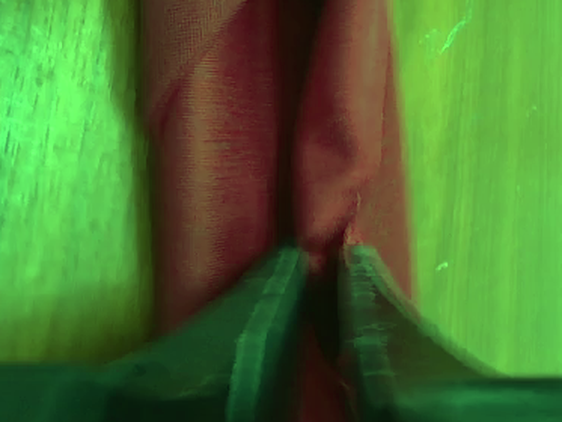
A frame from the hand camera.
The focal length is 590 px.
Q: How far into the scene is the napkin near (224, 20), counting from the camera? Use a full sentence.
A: The distance from the camera to the napkin near (224, 20) is 12.8 cm.
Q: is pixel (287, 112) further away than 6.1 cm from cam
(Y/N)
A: Y
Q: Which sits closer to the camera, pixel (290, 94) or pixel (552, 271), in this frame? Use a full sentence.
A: Between pixel (290, 94) and pixel (552, 271), the one more in the foreground is pixel (290, 94).
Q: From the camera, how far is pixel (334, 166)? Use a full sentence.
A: From where the picture was taken, pixel (334, 166) is about 13.9 cm away.
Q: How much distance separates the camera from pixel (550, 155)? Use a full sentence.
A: Pixel (550, 155) is at a depth of 30.8 cm.
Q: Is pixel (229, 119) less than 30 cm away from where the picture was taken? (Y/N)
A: Y
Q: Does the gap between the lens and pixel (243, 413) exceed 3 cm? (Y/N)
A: Y
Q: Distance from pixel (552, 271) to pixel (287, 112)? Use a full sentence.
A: The segment joining pixel (287, 112) and pixel (552, 271) has a length of 22.5 cm.
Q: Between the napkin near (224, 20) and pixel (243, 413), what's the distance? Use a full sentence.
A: The vector from the napkin near (224, 20) to pixel (243, 413) has a length of 8.7 cm.
